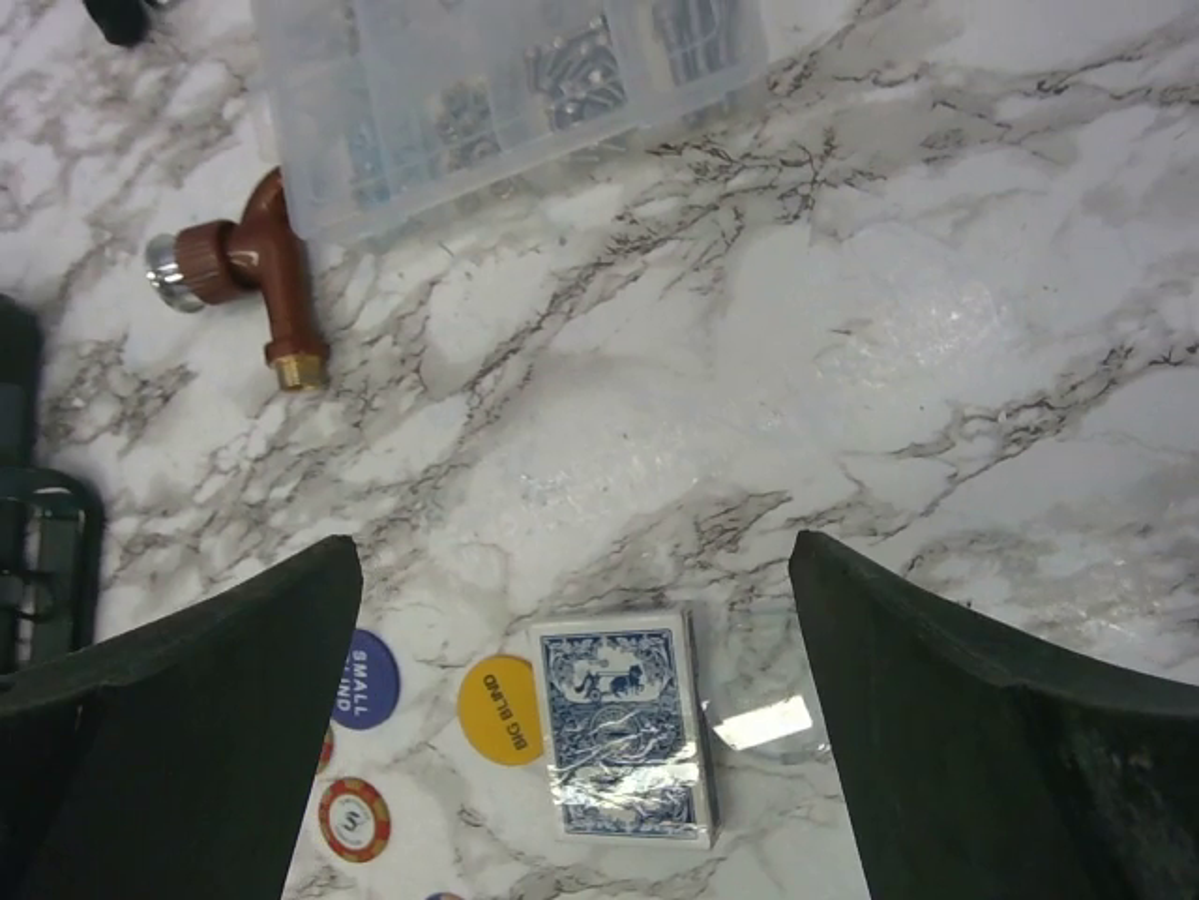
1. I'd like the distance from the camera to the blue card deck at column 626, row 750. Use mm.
289 millimeters
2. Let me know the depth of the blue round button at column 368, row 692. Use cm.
34.5 centimeters
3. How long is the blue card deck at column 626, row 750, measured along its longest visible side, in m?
0.091 meters
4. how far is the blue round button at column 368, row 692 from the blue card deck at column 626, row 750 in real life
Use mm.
133 millimeters
